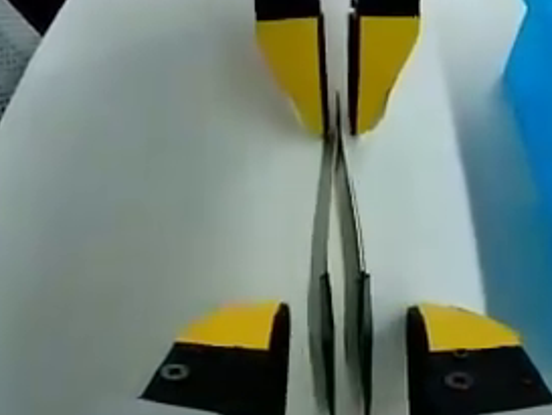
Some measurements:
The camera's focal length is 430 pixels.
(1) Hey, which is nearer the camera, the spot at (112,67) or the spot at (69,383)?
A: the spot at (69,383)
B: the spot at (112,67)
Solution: A
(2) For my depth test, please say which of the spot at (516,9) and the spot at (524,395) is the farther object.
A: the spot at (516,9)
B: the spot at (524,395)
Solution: A
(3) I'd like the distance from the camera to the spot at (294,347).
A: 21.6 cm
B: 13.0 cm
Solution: B
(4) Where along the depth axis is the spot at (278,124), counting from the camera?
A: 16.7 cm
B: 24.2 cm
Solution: A
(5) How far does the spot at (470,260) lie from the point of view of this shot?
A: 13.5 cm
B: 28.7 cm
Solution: A
